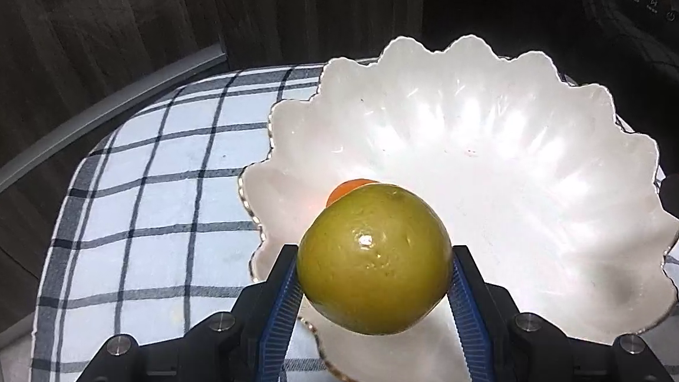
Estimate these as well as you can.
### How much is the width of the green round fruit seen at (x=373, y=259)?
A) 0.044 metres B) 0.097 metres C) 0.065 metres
A)

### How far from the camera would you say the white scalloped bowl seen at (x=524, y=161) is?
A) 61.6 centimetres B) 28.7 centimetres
B)

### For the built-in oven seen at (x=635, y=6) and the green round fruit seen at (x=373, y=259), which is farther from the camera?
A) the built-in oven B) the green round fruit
A)

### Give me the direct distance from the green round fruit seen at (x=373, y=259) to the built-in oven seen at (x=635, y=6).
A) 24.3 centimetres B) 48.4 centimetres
B)

